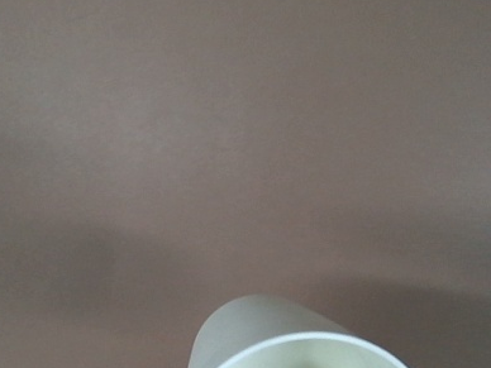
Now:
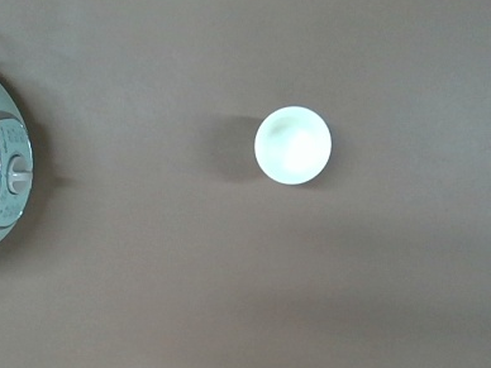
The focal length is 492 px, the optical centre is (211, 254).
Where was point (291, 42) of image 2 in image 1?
[237, 117]
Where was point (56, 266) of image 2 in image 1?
out of view
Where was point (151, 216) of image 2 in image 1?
[16, 356]
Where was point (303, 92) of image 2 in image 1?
[251, 198]
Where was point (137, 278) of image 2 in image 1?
out of view
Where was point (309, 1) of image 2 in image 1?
[270, 54]
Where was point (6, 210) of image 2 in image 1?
out of view
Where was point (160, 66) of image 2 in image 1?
[36, 139]
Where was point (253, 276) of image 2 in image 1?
out of view
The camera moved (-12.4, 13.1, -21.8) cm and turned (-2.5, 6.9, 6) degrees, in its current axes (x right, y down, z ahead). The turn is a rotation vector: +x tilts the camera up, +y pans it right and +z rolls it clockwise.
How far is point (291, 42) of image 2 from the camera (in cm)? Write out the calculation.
Match in image 1: (237, 117)
Lens distortion: small
Corrected for the turn = (237, 117) rotated by (2.5, -6.9, -6) degrees = (162, 94)
Parallax in x = 162 - 291 = -129 px
Pixels from centre = 162 - 211 = -49 px
Depth = (focal length * move right - pixels from centre * move ahead) / parallax = (492 * (-12.4) - (-49) * (-21.8)) / (-129) = (-6100.8 - 1068.2) / (-129) = -7169 / (-129) = 55.6 cm
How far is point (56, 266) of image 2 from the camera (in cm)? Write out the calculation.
Match in image 1: out of view, so can't triangulate
Depth: about 61.5 cm
